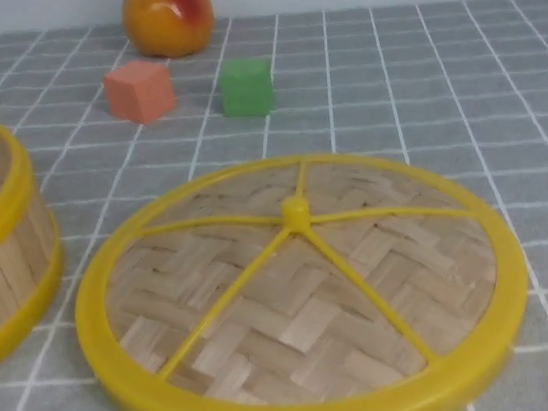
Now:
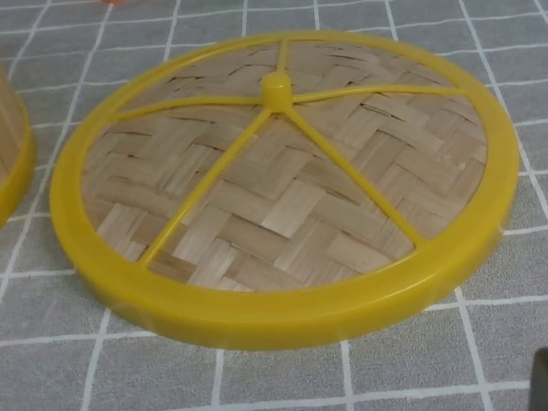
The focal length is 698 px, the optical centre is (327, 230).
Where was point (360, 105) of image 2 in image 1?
[375, 226]
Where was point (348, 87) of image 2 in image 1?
[363, 209]
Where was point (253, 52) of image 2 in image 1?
[273, 172]
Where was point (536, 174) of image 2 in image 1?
[545, 294]
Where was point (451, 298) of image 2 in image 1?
out of view
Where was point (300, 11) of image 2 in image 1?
[318, 134]
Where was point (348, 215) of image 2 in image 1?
[362, 330]
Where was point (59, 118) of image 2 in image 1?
[87, 231]
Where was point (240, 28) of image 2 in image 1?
[261, 149]
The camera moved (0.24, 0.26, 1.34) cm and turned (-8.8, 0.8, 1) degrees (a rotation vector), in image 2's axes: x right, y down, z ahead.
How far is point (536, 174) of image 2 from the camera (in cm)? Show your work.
Same point in image 1: (545, 294)
Lens distortion: small
Without the rotation = (545, 294) rotated by (8.8, -0.8, -1) degrees = (534, 183)
Shift in y = 183 - 174 = 9 px, too small to triangulate
Depth by eye: about 33.7 cm
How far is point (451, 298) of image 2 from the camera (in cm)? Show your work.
Same point in image 1: out of view, so can't triangulate
Depth by eye: about 28.5 cm
